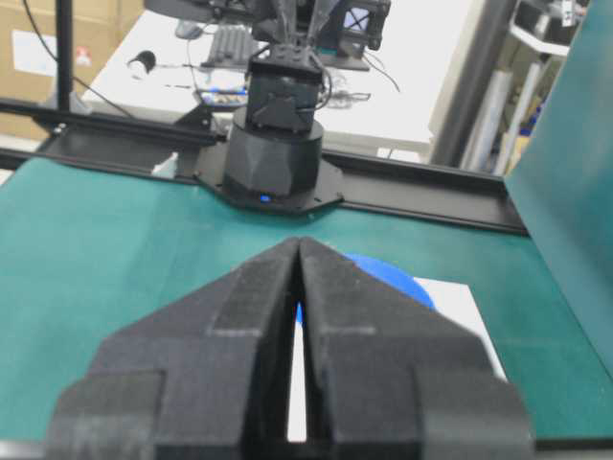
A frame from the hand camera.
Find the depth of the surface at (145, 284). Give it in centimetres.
59.4cm
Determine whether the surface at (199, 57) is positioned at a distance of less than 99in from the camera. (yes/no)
yes
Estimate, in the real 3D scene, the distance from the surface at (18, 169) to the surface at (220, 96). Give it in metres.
0.390m
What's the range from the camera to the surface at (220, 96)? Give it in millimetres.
1052mm
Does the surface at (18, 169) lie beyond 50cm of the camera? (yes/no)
yes
